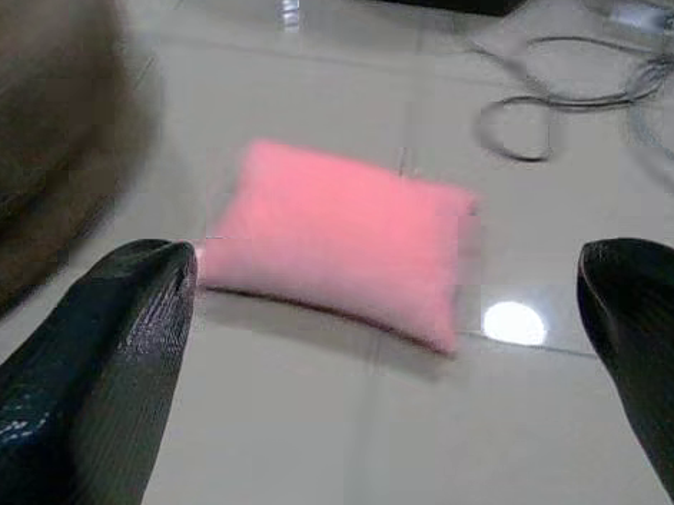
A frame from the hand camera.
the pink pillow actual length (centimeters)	33
